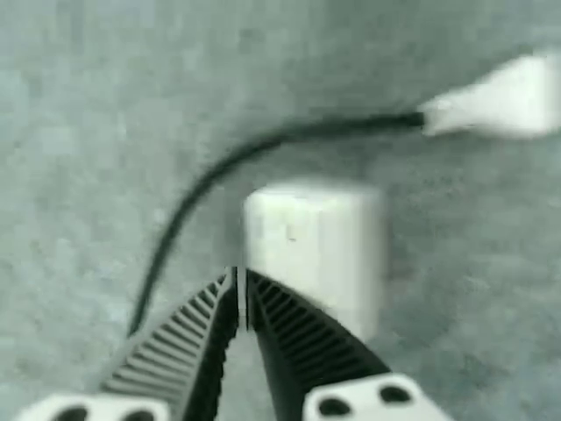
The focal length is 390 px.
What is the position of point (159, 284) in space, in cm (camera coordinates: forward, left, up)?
(12.7, 3.8, -2.3)

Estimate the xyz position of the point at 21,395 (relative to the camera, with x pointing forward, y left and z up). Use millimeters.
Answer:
(131, 86, -61)

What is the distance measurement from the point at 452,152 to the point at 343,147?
0.113 feet

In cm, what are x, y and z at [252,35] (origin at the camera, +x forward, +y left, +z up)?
(11.5, 0.8, 5.1)

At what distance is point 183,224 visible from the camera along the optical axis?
0.12 meters

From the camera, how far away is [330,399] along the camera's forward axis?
72 millimetres

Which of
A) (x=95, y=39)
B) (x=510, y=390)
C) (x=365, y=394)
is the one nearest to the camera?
(x=365, y=394)

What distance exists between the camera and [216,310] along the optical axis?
0.10 m

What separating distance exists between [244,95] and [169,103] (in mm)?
22

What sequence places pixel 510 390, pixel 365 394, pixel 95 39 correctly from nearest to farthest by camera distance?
pixel 365 394 → pixel 95 39 → pixel 510 390

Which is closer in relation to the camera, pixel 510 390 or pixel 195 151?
pixel 195 151

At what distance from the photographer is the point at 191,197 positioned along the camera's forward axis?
0.12m

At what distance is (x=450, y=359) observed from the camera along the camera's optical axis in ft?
0.45

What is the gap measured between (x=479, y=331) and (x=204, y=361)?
0.10 m

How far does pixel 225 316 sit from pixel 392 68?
8.7 centimetres

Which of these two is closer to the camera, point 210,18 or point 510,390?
point 210,18

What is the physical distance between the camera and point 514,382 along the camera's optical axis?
140mm

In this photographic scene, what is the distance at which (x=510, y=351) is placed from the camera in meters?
0.14

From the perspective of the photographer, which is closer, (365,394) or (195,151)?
(365,394)

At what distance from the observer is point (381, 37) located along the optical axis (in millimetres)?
117

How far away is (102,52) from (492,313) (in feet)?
0.49

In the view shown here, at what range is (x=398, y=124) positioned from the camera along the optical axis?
121mm

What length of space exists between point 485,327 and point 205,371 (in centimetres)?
9.9
